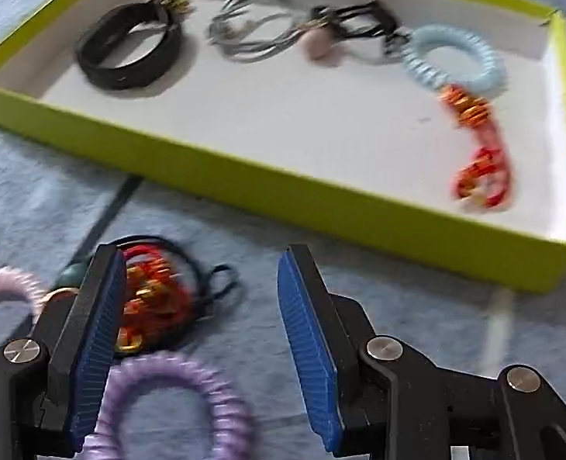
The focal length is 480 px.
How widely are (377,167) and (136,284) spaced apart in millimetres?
104

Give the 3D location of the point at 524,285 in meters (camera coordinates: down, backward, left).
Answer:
(0.023, -0.156, -0.087)

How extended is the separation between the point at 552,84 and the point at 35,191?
25.3cm

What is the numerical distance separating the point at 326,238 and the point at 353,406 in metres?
0.10

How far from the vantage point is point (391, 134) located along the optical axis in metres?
0.20

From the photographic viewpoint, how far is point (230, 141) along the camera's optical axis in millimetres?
203

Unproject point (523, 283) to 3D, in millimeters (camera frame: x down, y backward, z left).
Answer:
(22, -155, -86)

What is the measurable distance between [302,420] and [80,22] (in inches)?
10.01

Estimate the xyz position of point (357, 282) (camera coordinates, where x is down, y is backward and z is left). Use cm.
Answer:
(1.9, -16.6, -2.6)

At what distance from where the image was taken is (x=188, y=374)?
5.74 inches

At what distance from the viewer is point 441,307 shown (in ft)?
0.52

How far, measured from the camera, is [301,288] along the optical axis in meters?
0.10

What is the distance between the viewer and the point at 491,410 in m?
0.08

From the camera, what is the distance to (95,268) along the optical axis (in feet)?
0.34

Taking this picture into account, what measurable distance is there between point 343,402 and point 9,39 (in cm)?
24.1

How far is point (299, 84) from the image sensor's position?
22.1 cm

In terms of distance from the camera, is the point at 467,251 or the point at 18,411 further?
the point at 467,251

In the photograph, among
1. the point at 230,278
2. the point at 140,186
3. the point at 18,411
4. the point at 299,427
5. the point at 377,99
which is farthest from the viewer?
the point at 377,99

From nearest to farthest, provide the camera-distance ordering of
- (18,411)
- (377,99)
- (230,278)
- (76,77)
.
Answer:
(18,411)
(230,278)
(377,99)
(76,77)

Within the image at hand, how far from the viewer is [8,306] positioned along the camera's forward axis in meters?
0.16

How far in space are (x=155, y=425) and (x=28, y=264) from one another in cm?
8.4

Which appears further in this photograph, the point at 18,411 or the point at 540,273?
the point at 540,273

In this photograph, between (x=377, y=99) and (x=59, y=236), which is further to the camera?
(x=377, y=99)
